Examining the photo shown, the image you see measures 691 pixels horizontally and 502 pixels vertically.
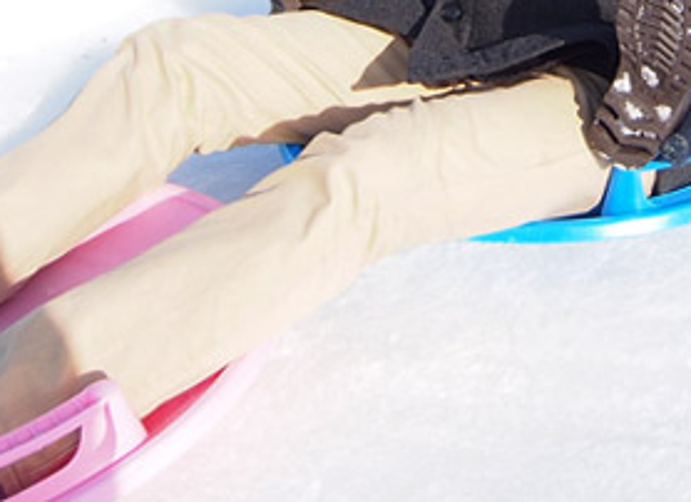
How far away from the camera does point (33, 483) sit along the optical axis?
4.43 ft

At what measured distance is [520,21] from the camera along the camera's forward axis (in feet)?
5.47

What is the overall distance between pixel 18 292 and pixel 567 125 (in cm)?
69

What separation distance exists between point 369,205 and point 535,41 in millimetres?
309

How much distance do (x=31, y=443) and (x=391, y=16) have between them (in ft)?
2.57

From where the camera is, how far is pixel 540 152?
1.55 meters

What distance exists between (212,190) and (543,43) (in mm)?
580

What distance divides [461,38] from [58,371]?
2.29 ft

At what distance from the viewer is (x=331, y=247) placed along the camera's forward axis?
1.41 meters

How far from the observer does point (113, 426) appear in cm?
130

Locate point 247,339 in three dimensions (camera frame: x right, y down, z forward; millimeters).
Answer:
(-101, 90, 1395)

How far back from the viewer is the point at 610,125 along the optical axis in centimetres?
150

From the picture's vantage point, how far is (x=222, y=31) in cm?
167

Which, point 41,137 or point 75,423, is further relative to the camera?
point 41,137

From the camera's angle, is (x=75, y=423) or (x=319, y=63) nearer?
(x=75, y=423)

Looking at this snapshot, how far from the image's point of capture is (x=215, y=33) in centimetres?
166

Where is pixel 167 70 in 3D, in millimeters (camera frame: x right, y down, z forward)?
(-215, -218, 1624)

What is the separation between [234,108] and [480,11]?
33 cm

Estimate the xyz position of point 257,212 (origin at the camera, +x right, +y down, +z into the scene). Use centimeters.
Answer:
(-9, -4, 140)

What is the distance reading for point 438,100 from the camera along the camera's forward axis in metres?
1.56
